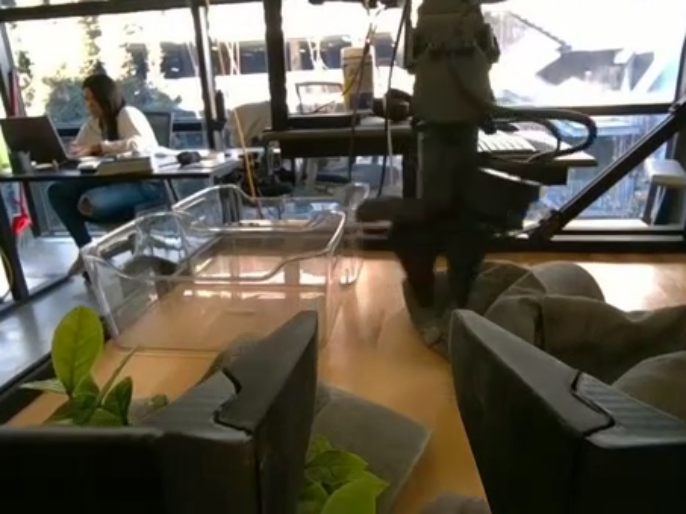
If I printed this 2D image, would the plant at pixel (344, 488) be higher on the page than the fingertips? no
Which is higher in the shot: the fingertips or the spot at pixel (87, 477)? the fingertips
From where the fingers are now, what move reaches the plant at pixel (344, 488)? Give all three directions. left 1.0 cm, down 7.3 cm, forward 2.5 cm
